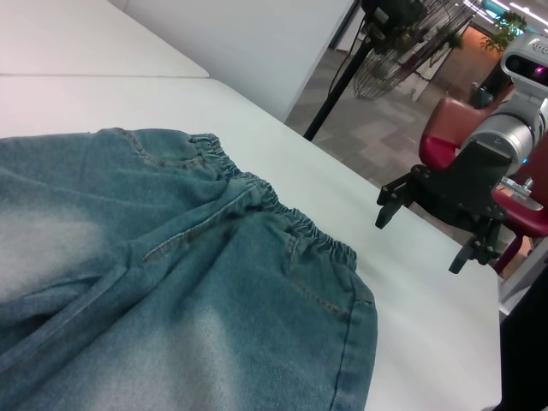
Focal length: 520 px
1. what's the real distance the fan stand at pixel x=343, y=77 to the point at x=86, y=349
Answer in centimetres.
162.0
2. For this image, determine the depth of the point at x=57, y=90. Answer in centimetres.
57.8
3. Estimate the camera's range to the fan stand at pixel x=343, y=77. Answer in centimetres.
177.4
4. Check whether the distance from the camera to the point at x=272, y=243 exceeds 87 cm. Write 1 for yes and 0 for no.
0
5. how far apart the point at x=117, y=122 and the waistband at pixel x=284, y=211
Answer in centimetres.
21.4
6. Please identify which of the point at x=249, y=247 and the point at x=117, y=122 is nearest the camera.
point at x=249, y=247
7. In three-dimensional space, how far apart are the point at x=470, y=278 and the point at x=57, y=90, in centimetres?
58.0
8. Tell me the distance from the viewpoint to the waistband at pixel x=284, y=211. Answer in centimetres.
55.1
